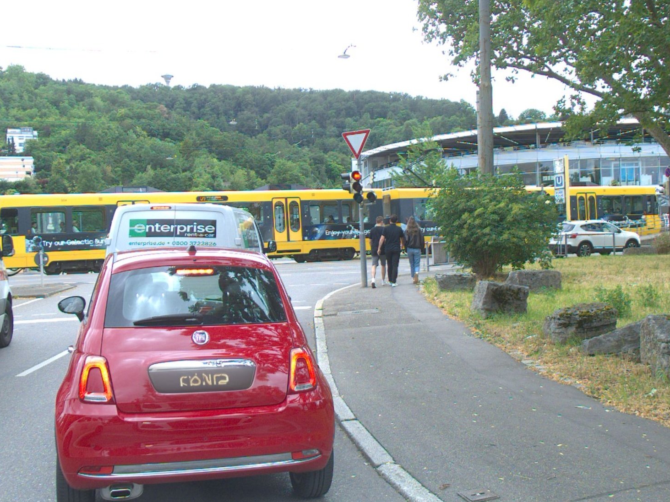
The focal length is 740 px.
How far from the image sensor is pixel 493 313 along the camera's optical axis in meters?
11.1

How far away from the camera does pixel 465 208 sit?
60.6 feet

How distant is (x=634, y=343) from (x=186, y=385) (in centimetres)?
572

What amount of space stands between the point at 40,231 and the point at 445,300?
22.8 metres

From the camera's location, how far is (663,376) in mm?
6743

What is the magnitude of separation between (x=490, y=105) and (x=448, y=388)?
1493cm

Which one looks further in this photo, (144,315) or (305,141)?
(305,141)

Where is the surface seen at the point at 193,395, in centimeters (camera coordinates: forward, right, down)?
(395, -76, 74)

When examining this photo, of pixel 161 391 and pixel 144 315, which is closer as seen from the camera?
pixel 161 391

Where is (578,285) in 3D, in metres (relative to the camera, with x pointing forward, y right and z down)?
(16.25, 5.29, 0.71)

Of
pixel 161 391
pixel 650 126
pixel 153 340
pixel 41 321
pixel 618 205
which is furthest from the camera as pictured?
pixel 618 205

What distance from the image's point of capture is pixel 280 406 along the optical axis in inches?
160

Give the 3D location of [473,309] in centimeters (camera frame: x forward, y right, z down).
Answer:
(1222, 227, 91)

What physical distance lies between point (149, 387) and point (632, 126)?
4437 millimetres

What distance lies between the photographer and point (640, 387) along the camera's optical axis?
21.9 feet

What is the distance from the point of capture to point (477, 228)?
17.9 m

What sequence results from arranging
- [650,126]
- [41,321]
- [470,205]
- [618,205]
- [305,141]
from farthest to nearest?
[618,205], [305,141], [470,205], [41,321], [650,126]

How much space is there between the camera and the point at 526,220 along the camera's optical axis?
17811 millimetres

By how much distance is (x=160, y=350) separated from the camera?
13.3 ft

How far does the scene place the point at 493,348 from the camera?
936cm

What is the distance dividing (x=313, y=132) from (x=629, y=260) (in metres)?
21.5

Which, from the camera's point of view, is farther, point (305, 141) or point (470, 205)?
point (305, 141)

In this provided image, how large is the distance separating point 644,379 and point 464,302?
21.6 ft
